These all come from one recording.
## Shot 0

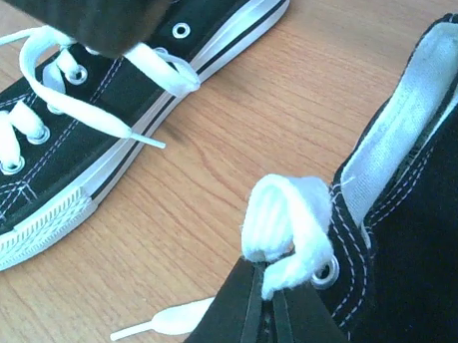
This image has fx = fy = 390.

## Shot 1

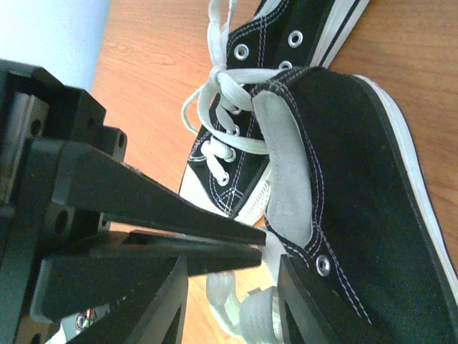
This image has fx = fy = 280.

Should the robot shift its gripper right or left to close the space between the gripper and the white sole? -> right
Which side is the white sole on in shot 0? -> left
